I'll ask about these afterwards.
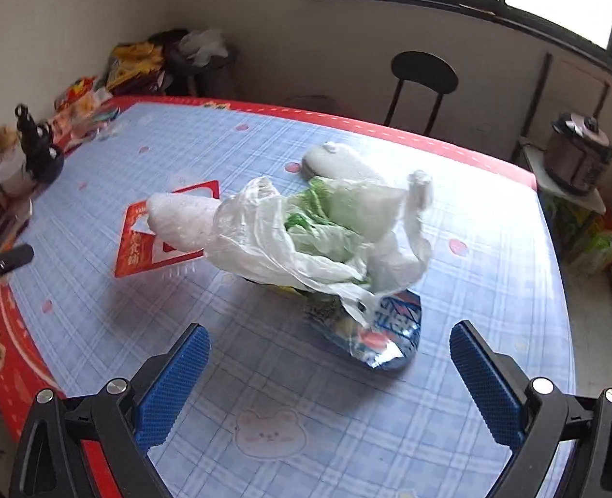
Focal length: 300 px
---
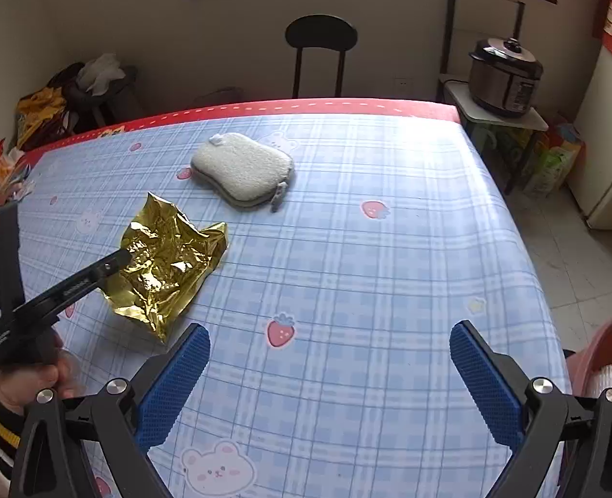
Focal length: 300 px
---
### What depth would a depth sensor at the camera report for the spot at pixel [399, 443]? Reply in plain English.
The camera is 18.8 centimeters from the spot at pixel [399, 443].

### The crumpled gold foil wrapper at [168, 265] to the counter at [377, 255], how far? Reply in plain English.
Roughly 20.7 centimeters in a straight line.

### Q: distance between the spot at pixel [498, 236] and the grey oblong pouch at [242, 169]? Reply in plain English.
My estimate is 29.9 centimeters.

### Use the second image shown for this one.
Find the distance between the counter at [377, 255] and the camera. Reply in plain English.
The depth is 28.2 centimeters.

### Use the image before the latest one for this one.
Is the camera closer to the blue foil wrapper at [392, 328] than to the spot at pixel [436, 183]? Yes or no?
Yes

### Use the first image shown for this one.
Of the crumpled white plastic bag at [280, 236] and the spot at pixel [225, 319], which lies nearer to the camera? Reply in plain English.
The crumpled white plastic bag at [280, 236], by the look of it.

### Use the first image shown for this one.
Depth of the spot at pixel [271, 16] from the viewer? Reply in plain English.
Looks like 101.9 centimeters.

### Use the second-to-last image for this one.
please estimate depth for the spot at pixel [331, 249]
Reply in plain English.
About 25.6 centimeters.

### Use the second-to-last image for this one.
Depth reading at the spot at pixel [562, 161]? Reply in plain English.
It's roughly 74.8 centimeters from the lens.

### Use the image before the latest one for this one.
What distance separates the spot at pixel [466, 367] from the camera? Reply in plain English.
9.0 centimeters or so.

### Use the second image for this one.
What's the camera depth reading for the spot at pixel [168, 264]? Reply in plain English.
27.7 centimeters or so.

